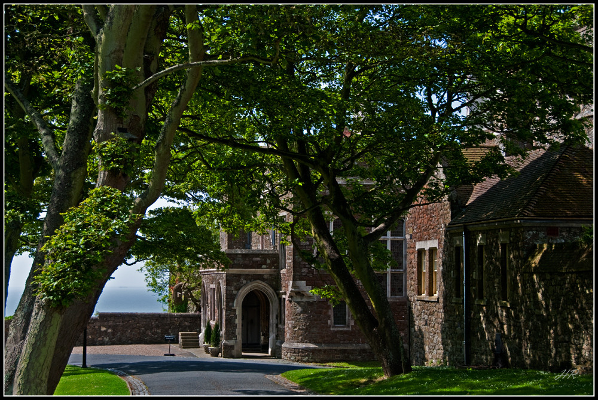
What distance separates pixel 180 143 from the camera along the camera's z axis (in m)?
19.6

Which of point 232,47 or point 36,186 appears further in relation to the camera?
point 36,186

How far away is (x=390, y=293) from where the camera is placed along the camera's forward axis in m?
30.4

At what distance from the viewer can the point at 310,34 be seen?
36.6 ft

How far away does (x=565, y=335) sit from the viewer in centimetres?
1644

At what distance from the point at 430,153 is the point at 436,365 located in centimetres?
1086

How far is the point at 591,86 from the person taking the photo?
1554 cm

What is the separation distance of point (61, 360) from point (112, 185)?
296cm

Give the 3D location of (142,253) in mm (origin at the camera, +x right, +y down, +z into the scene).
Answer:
(-5261, 1811, 21812)

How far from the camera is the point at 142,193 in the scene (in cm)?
1140

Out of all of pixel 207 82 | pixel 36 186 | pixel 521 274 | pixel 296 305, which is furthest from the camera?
pixel 296 305

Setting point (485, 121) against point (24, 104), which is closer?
point (24, 104)

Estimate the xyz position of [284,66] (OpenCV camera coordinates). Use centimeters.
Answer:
(-26, -242, 1177)

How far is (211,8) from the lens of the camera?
11539mm

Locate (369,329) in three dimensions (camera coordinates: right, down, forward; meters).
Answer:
(1.88, 3.45, 17.22)

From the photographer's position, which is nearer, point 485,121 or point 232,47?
point 232,47

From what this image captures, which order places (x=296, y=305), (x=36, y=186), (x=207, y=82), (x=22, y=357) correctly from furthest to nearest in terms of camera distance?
1. (x=296, y=305)
2. (x=36, y=186)
3. (x=207, y=82)
4. (x=22, y=357)

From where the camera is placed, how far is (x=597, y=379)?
1094cm

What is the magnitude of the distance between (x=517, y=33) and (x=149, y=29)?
8.01 metres

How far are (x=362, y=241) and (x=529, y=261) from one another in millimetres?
4818

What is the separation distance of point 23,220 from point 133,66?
7.31 metres

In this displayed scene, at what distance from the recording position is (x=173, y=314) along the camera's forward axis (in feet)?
132

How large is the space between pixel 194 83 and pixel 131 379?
503 inches
